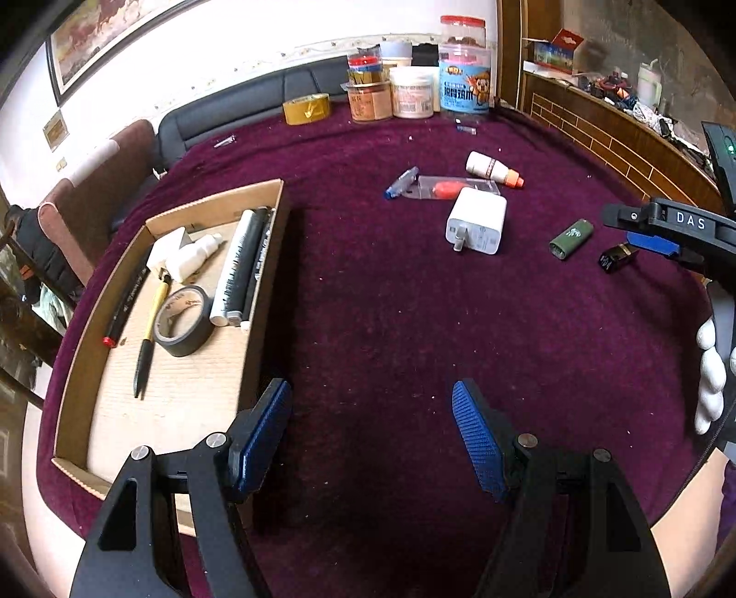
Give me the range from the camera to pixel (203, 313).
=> About 0.180 m from the camera.
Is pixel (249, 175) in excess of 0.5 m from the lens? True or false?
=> false
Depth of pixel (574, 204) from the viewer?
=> 0.255 m.
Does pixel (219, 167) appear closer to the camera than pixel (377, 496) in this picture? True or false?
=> false
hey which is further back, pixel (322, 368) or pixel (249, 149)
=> I think pixel (249, 149).
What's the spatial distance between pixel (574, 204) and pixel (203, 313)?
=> Looks like 0.396 m.
